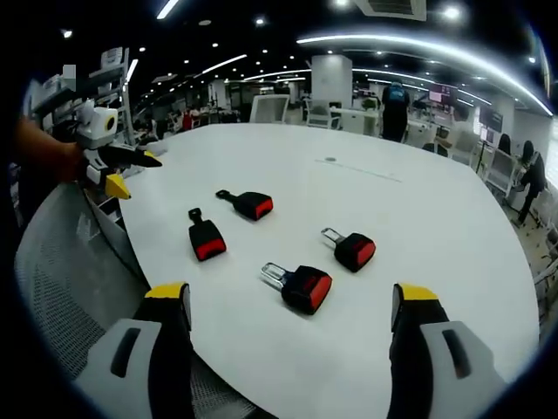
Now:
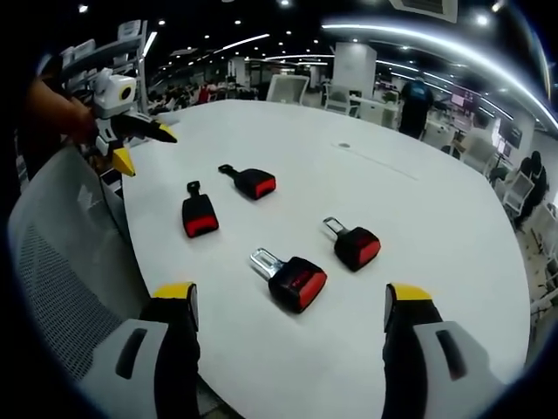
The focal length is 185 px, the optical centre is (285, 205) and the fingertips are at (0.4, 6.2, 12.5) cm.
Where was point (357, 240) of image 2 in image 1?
[353, 245]
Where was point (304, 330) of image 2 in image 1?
[317, 329]
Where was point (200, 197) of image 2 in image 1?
[205, 223]
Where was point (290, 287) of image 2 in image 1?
[300, 293]
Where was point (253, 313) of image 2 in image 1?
[269, 320]
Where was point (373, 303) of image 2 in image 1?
[377, 300]
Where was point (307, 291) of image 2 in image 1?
[316, 295]
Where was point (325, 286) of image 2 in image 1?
[331, 288]
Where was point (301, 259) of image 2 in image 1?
[307, 267]
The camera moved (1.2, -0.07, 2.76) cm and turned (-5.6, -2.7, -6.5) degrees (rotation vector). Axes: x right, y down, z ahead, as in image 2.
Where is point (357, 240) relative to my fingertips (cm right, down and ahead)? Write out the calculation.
Same point in image 1: (353, 245)
Lens distortion: small
Corrected for the turn = (353, 245) rotated by (5.6, 2.7, 6.5) degrees = (358, 235)
Parallax in y = 235 - 240 = -5 px, too small to triangulate
Estimated depth ~ 21.7 cm
Right of the camera ~ 9.0 cm
Down from the camera ~ 4.4 cm
Offset = (right, down, depth) - fingertips = (9.0, 4.4, 21.7) - (0.4, 6.2, 12.5) = (8.6, -1.8, 9.2) cm
Between the fingers? no
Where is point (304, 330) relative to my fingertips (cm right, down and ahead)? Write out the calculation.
Same point in image 1: (317, 329)
Lens distortion: too large to triangulate
Estimated depth ~ 15.7 cm
Right of the camera ~ 2.0 cm
Down from the camera ~ 12.8 cm
Offset = (right, down, depth) - fingertips = (2.0, 12.8, 15.7) - (0.4, 6.2, 12.5) = (1.6, 6.6, 3.2) cm
Between the fingers? no
